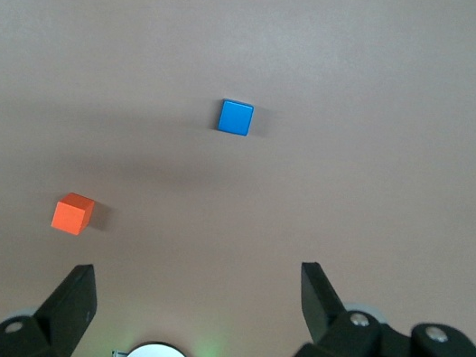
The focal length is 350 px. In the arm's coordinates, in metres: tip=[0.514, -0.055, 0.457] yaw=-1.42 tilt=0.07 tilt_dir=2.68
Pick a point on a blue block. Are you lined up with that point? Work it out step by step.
Blue block: pixel (236, 113)
Spot straight below the gripper: (223, 133)
Offset right in the picture ≈ 0.022 m
Offset up in the picture ≈ 0.033 m
Picture right, in the arm's axes = (cos(yaw), sin(yaw)) = (cos(-1.42), sin(-1.42)) = (0.150, -0.989)
Picture up, in the arm's axes = (-sin(yaw), cos(yaw)) = (0.989, 0.150)
Move = offset right · picture right + offset up · picture up = 0.022 · (0.150, -0.989) + 0.033 · (0.989, 0.150) = (0.036, -0.017) m
Target = tip + move = (0.514, -0.055) + (0.036, -0.017) = (0.550, -0.072) m
Length of the move = √(0.036² + (-0.017)²) = 0.040 m
Lined up (within 0.02 m)? 0.040 ≥ 0.02, so no
